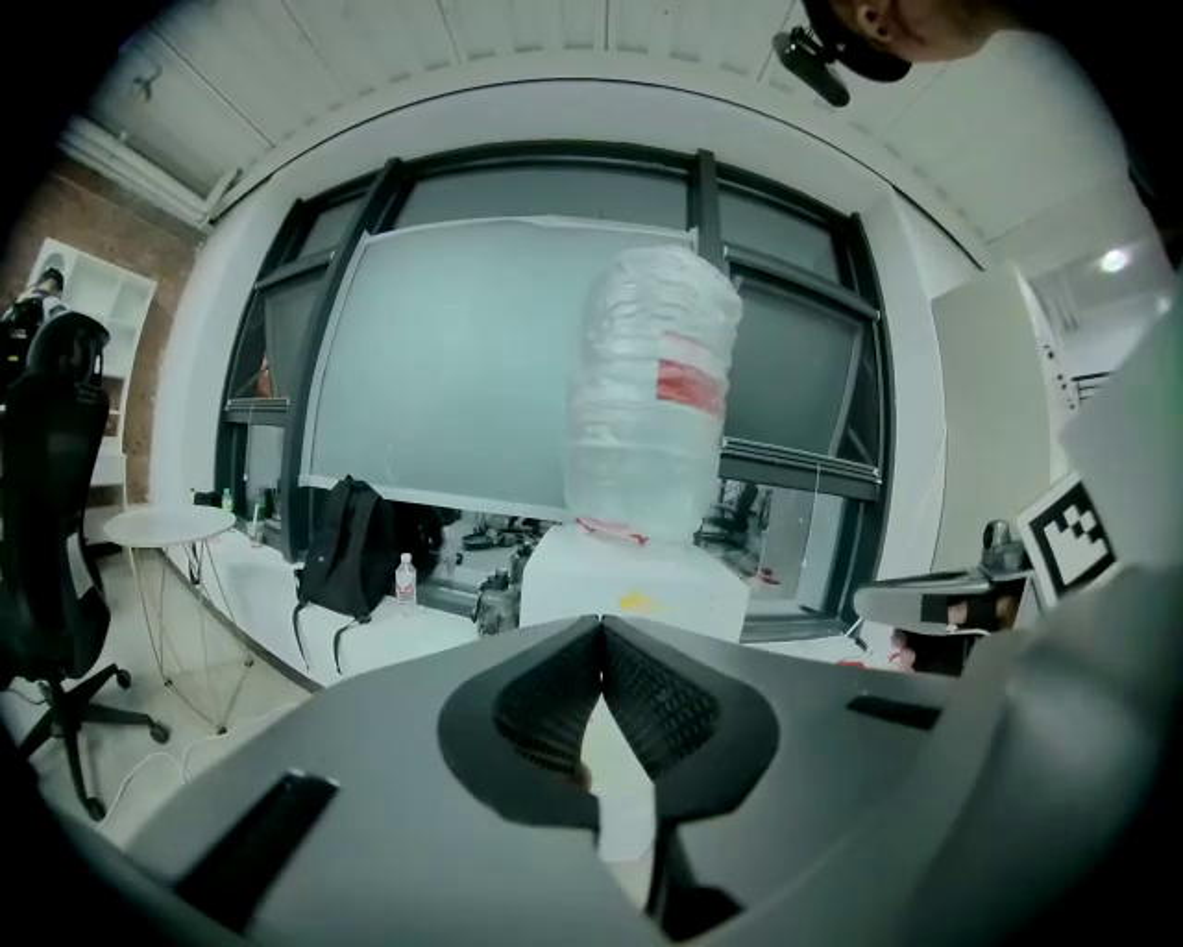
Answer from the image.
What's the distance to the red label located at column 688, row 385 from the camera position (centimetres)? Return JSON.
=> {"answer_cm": 35.1}
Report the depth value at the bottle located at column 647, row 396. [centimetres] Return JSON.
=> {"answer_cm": 34.3}
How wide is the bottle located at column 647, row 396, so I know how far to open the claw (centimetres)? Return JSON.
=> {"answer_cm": 22.4}
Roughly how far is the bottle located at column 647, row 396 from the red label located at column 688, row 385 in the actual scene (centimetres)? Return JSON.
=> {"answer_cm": 6.1}
